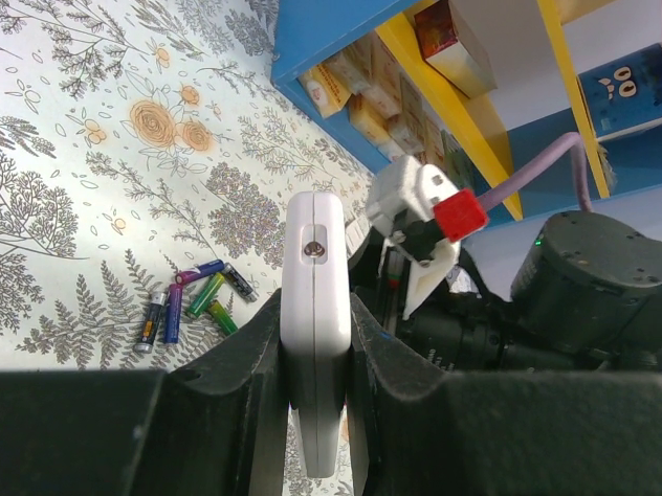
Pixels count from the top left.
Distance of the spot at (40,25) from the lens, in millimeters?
Approximately 270mm.
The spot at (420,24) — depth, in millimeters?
About 464mm.
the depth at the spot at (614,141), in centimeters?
The depth is 69.1cm.
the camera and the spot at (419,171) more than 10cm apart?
yes
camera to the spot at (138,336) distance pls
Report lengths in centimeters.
27.5cm from the camera.
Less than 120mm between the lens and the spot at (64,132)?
no
